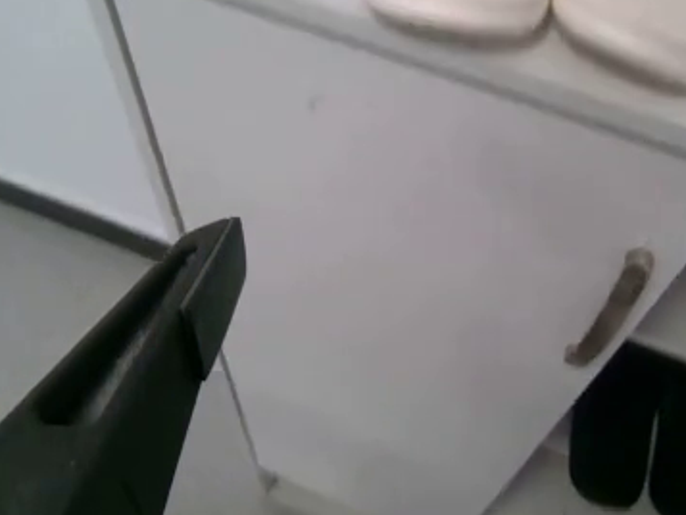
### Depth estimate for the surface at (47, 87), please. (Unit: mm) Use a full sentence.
The surface at (47, 87) is at a depth of 887 mm.

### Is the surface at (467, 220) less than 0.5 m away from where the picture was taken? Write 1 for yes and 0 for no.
1

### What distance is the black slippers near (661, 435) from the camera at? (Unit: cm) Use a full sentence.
From the lens, the black slippers near (661, 435) is about 58.7 cm away.

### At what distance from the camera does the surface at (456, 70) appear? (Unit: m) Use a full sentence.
The surface at (456, 70) has a depth from the camera of 0.224 m.

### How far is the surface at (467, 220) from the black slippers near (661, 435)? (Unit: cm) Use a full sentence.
The vector from the surface at (467, 220) to the black slippers near (661, 435) has a length of 45.1 cm.

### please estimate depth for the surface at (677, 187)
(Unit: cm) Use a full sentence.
The camera sees the surface at (677, 187) at a depth of 21.9 cm.

